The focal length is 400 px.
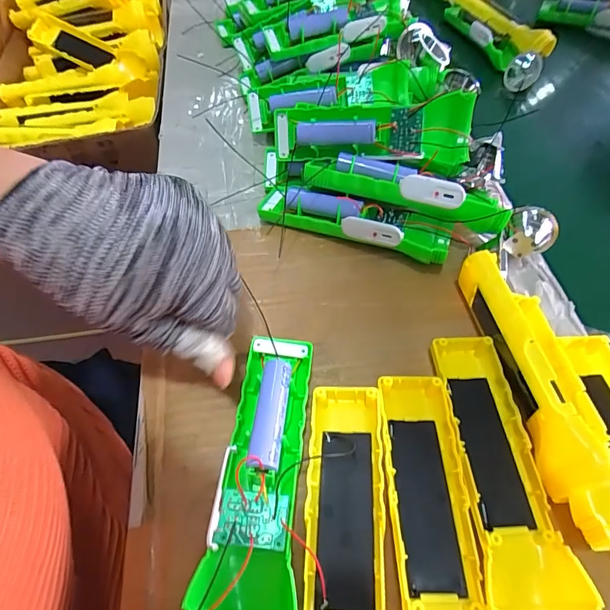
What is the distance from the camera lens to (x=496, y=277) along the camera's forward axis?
277 millimetres

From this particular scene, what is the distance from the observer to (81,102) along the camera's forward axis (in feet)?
1.70

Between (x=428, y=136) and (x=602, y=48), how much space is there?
0.50 m

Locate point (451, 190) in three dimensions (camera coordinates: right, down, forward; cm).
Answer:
(11.1, -8.7, 30.5)

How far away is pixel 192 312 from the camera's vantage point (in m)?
0.20

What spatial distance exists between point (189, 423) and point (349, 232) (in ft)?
0.62

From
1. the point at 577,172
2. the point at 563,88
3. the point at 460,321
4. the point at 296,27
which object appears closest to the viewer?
the point at 460,321

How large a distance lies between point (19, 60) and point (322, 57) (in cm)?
48.1

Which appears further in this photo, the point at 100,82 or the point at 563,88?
the point at 563,88

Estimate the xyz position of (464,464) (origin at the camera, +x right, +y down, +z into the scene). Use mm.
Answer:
(92, 92, 232)

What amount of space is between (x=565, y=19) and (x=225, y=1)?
495 millimetres

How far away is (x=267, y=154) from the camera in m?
0.39

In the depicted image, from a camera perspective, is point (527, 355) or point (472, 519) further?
point (527, 355)

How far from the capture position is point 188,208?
211mm

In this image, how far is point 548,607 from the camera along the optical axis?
0.21m

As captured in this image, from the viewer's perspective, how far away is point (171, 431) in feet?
0.85

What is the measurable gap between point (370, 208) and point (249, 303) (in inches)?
5.01

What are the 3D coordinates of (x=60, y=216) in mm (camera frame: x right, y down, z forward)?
(-112, -41, 184)

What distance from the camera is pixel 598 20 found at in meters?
0.58

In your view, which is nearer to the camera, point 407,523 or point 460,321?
point 460,321

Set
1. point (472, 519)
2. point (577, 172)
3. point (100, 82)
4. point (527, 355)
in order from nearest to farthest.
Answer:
point (472, 519) < point (527, 355) < point (100, 82) < point (577, 172)

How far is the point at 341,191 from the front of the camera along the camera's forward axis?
0.34 m

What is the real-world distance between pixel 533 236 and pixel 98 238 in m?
0.30
